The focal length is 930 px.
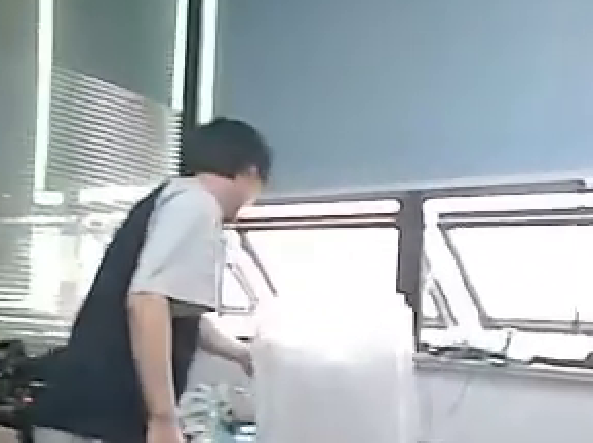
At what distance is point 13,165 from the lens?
123.10 inches

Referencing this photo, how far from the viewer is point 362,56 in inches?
117.80

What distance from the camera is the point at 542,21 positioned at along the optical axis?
2534 millimetres

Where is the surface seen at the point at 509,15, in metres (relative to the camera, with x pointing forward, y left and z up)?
(2.614, -0.593, 0.571)

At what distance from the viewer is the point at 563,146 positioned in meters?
2.48

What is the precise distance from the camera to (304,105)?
315.4 centimetres

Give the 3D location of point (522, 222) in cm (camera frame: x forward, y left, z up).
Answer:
(256.6, -62.9, 0.0)

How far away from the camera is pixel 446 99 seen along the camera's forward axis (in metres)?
2.75

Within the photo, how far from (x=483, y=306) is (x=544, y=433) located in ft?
1.36

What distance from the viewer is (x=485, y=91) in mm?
2648

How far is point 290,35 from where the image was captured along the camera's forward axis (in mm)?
3231

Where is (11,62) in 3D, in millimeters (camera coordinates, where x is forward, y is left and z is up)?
(3166, 897, 496)

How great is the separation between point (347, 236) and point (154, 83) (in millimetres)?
978

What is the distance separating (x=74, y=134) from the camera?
327.1 cm
